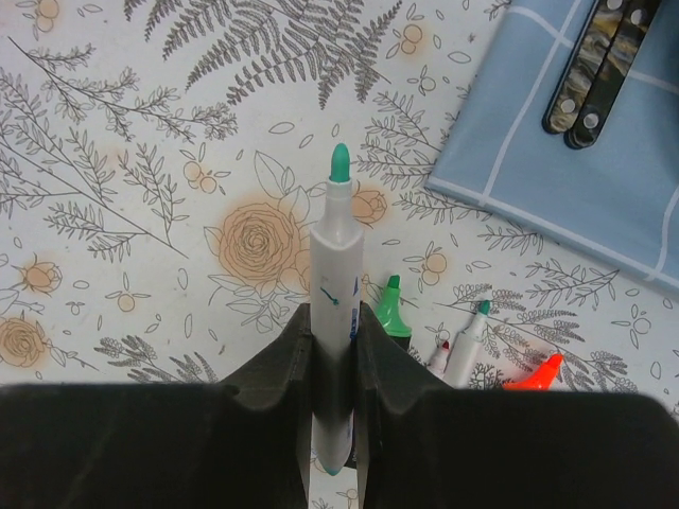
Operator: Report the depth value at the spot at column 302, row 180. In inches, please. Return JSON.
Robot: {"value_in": 8.0}
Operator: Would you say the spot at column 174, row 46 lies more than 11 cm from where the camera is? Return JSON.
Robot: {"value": true}
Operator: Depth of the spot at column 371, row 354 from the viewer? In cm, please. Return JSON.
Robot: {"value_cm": 9.6}
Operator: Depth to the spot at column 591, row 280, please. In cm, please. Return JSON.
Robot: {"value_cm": 20.2}
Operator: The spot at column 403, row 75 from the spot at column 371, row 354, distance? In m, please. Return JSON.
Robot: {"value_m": 0.150}
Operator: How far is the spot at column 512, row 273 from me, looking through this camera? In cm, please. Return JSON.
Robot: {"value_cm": 20.4}
